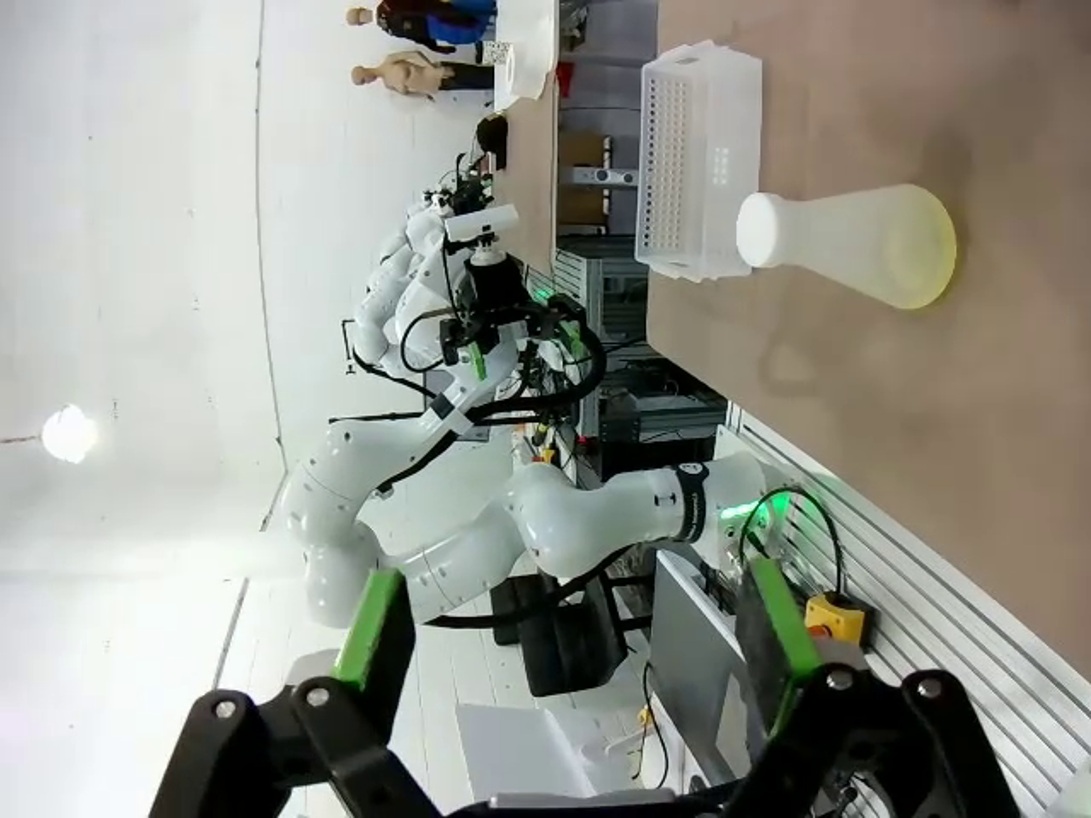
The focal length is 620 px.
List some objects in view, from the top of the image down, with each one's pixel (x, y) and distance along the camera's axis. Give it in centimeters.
1. white plastic basket: [701, 103]; 75.9 cm
2. white plastic bottle: [895, 246]; 39.0 cm
3. black office chair: [568, 648]; 269.9 cm

